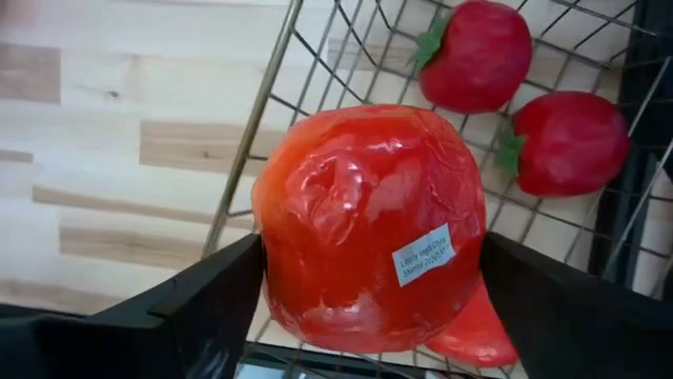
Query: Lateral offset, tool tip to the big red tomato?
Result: Roughly 0.3cm to the left.
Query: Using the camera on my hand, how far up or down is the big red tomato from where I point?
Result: 1.6cm up in the tool frame.
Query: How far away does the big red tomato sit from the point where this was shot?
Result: Looks like 8.8cm.
